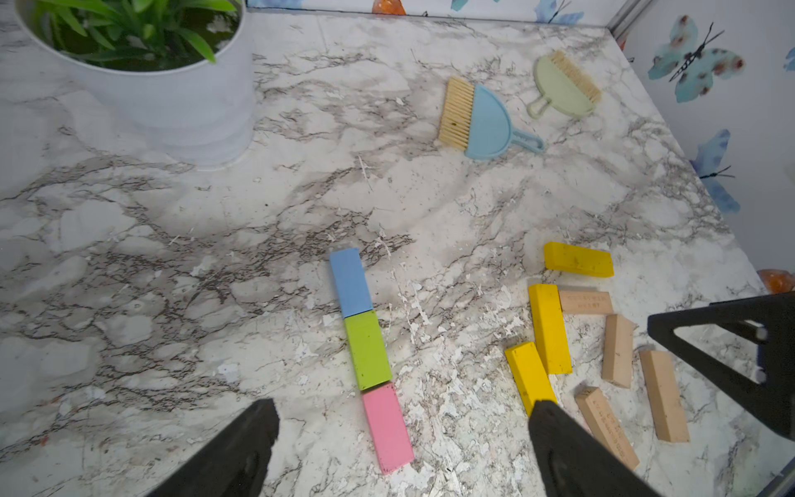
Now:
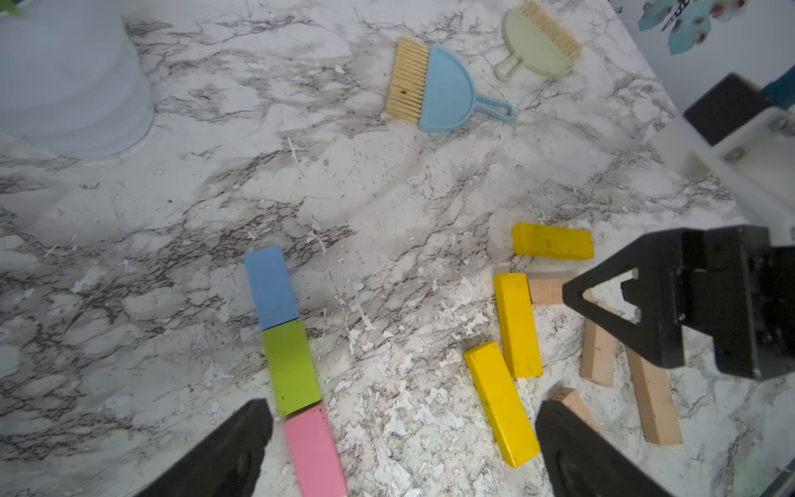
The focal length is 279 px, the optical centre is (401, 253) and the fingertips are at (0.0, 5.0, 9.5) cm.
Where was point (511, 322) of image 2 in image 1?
[544, 326]
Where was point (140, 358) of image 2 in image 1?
[245, 334]
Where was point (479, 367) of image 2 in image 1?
[519, 362]
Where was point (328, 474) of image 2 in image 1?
[398, 441]
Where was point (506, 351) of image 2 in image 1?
[541, 350]
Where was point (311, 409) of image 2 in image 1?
[385, 386]
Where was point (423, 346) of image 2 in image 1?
[470, 341]
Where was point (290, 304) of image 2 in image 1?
[367, 298]
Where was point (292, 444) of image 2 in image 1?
[369, 414]
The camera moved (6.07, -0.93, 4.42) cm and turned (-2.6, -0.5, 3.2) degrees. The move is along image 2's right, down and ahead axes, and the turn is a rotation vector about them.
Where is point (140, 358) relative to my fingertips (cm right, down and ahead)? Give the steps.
Same point in image 1: (245, 334)
Lens distortion: small
Without the rotation = (245, 334) rotated by (2.6, 0.5, -3.2) degrees = (254, 328)
Parallax in x = 254 - 140 = 114 px
Pixels from centre = 254 - 401 = -147 px
Depth = (focal length * move right - pixels from centre * move ahead) / parallax = (279 * 6.07 - (-147) * 4.42) / 114 = (1693.53 - (-649.74)) / 114 = 2343.27 / 114 = 20.6 cm
Right of the camera: about -19.4 cm
Down from the camera: about 7.3 cm
From the fingertips = (right, down, depth) - fingertips = (-19.4, 7.3, 20.6) - (0.0, 5.0, 9.5) = (-19.4, 2.3, 11.1) cm
Between the fingers? no
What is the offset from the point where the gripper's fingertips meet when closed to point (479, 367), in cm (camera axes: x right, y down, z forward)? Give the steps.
Same point in image 1: (519, 362)
Lens distortion: small
Without the rotation = (519, 362) rotated by (2.6, 0.5, -3.2) degrees = (525, 341)
Parallax in x = 525 - 479 = 46 px
Pixels from centre = 525 - 401 = 124 px
Depth = (focal length * move right - pixels from centre * move ahead) / parallax = (279 * 6.07 - 124 * 4.42) / 46 = (1693.53 - 548.08) / 46 = 1145.45 / 46 = 24.9 cm
Right of the camera: about 6.9 cm
Down from the camera: about 9.5 cm
From the fingertips = (right, down, depth) - fingertips = (6.9, 9.5, 24.9) - (0.0, 5.0, 9.5) = (6.9, 4.5, 15.4) cm
Between the fingers? no
